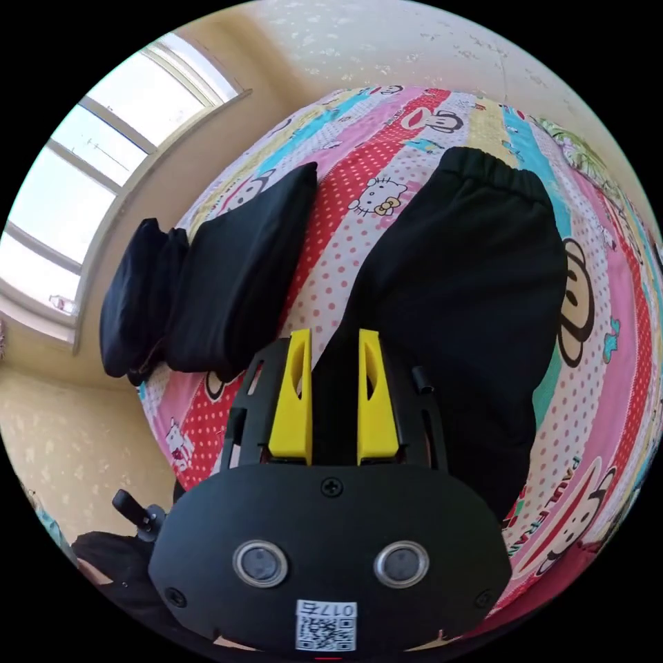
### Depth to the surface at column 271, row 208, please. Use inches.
8.7 inches.

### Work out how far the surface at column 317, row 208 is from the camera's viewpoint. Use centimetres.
24.4 centimetres.

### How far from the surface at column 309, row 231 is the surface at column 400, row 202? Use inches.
4.9 inches.

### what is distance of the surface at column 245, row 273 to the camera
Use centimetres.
19.4 centimetres.

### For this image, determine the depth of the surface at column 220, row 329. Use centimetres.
19.2 centimetres.

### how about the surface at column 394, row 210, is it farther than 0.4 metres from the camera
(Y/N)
N.

